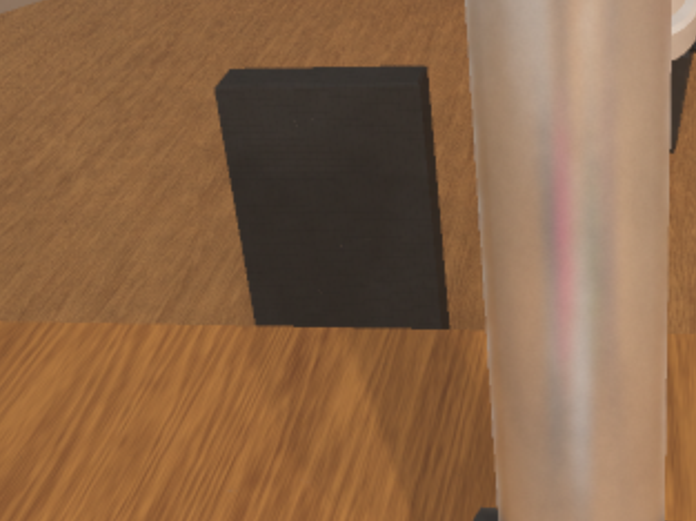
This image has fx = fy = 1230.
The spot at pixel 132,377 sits 0.798 metres from the camera.
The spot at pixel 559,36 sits 0.311 metres from the camera.
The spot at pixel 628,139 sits 0.327 metres from the camera.
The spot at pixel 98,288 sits 2.129 metres from the camera.
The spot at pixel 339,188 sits 1.623 metres from the camera.
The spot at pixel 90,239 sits 2.291 metres from the camera.
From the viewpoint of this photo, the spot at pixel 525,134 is 0.329 metres away.
